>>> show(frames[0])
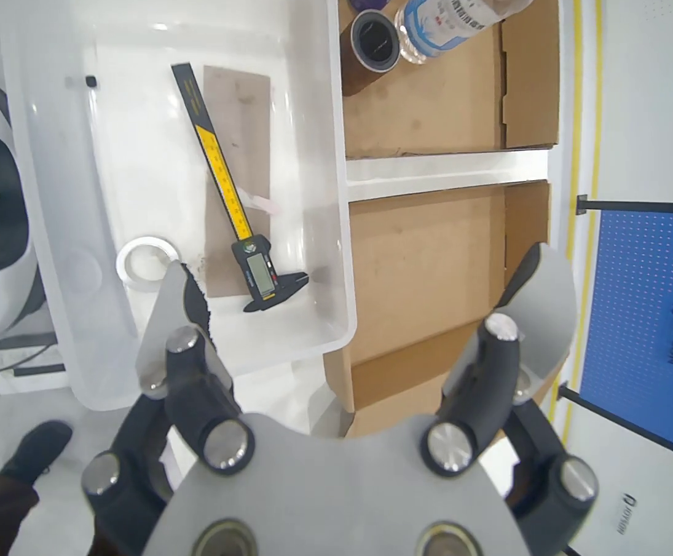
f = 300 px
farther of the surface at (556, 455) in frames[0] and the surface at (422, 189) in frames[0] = the surface at (422, 189) in frames[0]
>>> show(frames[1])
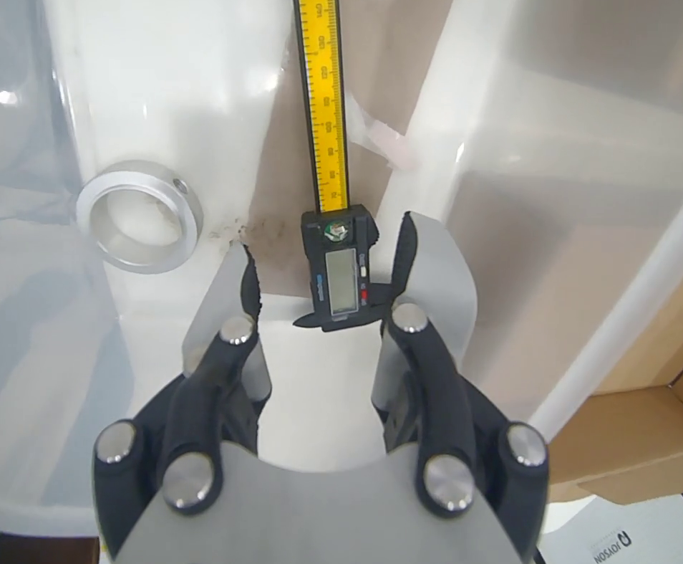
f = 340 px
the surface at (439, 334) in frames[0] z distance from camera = 17.0in
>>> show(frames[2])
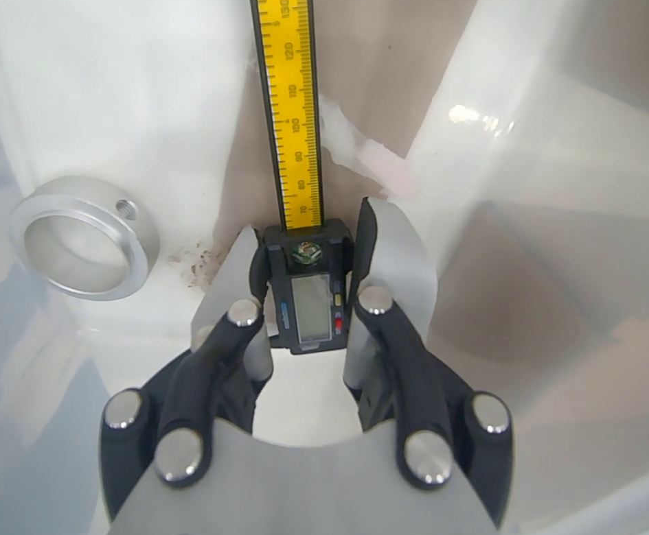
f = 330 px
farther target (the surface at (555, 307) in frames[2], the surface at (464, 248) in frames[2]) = the surface at (464, 248) in frames[2]
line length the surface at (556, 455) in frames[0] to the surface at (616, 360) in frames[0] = 107.4in
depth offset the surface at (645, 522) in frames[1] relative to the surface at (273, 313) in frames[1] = 74.7in
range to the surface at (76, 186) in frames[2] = 4.0in
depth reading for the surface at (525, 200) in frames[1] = 5.1in
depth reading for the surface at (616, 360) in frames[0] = 77.1in
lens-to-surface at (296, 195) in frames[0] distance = 11.9in
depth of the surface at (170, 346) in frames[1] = 7.8in
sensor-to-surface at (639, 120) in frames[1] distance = 3.5in
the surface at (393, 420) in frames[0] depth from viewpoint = 13.9in
